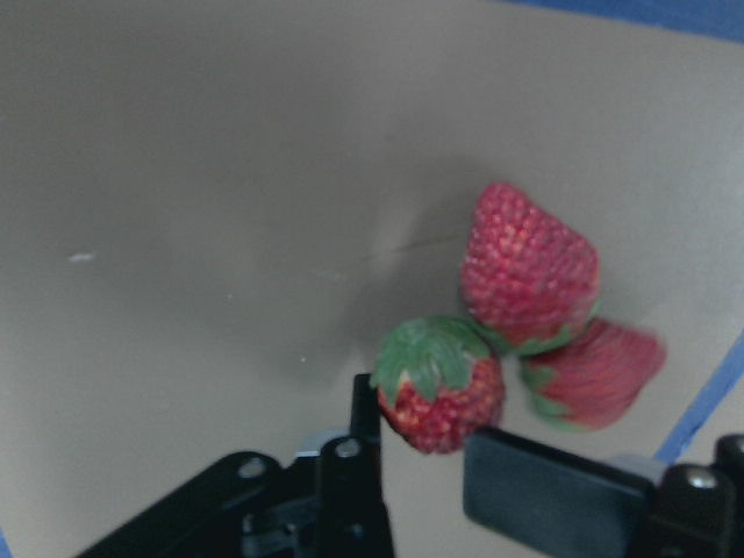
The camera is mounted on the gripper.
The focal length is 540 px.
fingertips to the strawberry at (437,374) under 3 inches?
yep

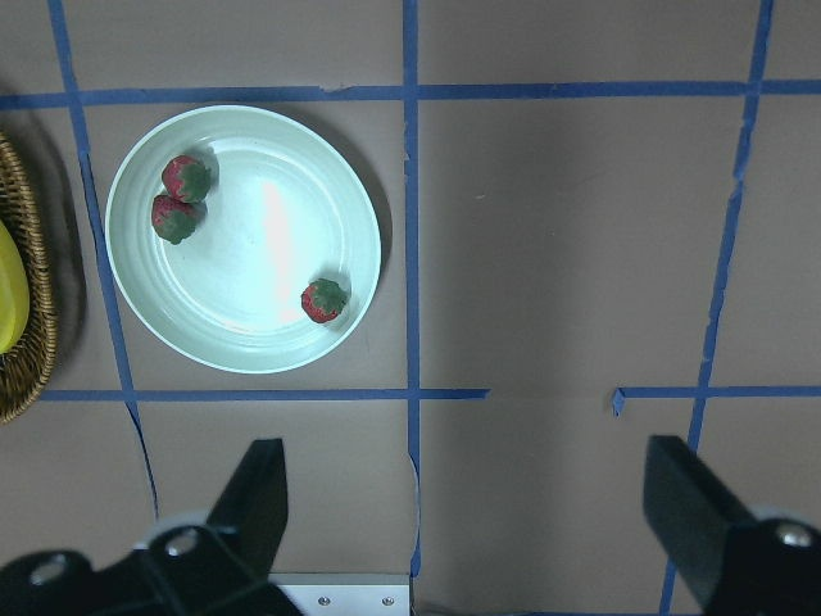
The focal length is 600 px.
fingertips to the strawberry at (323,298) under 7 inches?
nope

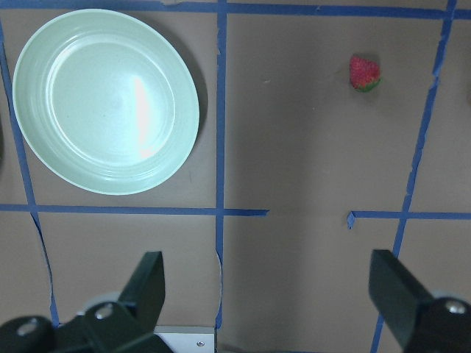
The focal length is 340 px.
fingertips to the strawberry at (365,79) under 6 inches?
nope

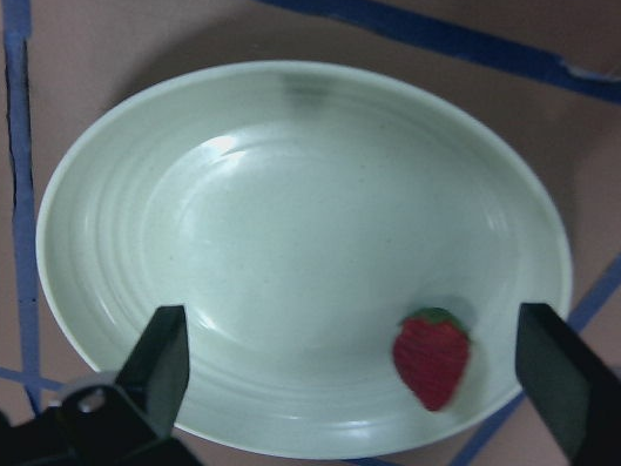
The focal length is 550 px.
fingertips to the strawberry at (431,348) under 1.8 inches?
nope

